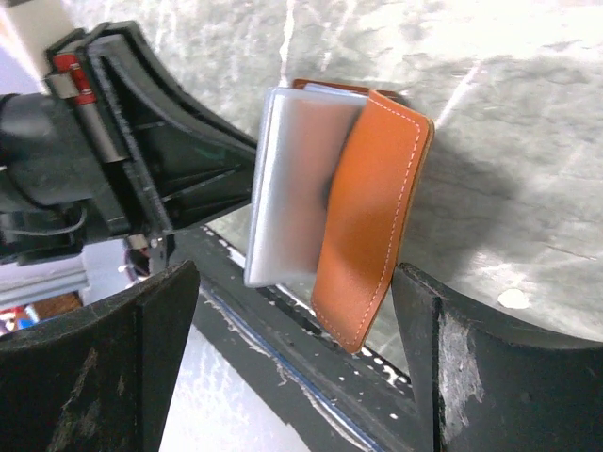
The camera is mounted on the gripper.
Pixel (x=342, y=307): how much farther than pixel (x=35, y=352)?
Depth difference is 0.101 m.
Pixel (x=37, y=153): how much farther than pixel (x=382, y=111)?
Depth difference is 0.026 m.
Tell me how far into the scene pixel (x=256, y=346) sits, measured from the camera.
Approximately 0.311 m.
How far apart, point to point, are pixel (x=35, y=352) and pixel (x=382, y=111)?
0.123 m
